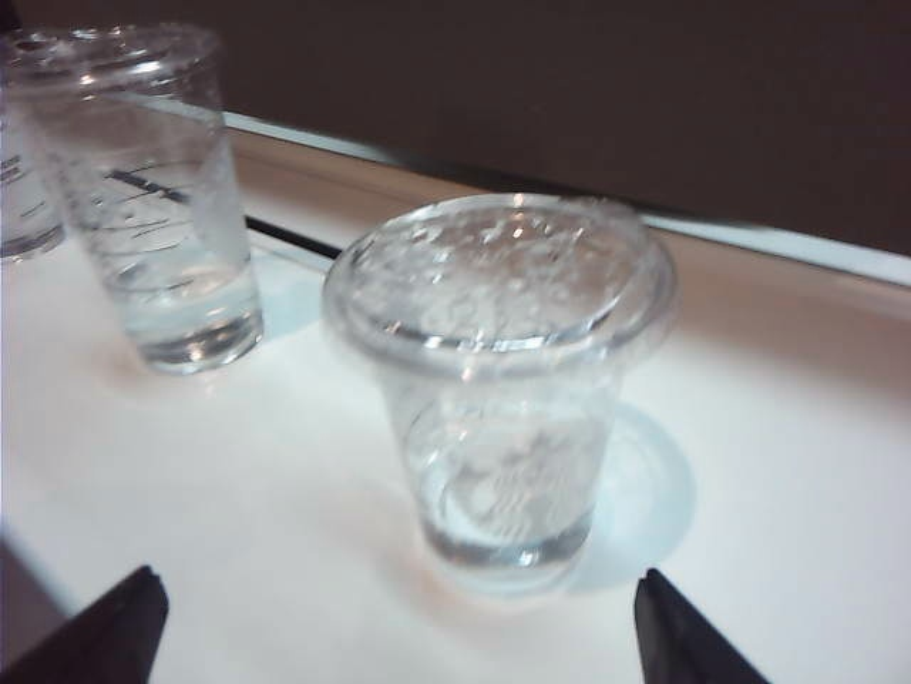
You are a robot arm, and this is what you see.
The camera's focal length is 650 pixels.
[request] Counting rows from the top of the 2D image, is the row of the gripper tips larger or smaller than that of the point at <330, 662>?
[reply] smaller
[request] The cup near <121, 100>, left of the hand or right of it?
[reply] left
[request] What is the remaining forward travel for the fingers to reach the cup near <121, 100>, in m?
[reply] 0.194
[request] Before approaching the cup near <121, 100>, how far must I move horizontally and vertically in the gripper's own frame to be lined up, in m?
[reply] left: 0.126, then up: 0.030
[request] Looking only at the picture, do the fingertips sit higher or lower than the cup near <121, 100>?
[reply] lower
